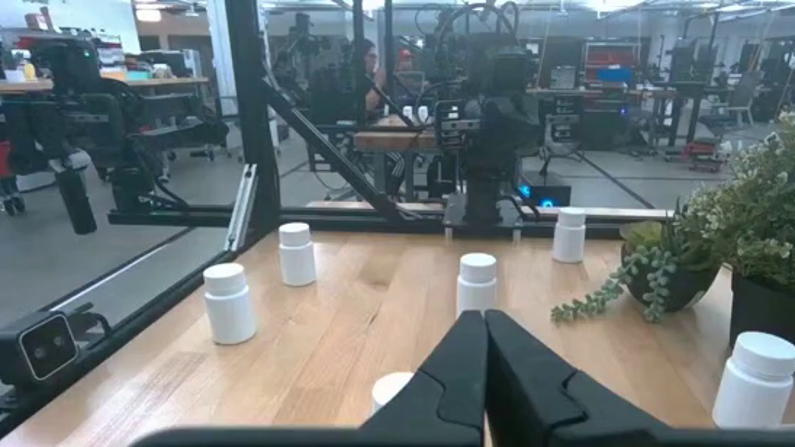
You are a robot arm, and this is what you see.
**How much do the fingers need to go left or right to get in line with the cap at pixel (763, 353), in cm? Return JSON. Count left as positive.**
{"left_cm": -21.1}

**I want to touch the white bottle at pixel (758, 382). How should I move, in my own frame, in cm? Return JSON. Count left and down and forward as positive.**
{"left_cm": -20.9, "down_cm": 13.3, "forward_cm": 17.3}

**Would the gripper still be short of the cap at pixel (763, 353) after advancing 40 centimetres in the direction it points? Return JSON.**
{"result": false}

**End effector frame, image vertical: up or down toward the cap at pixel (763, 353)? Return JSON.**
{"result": "down"}

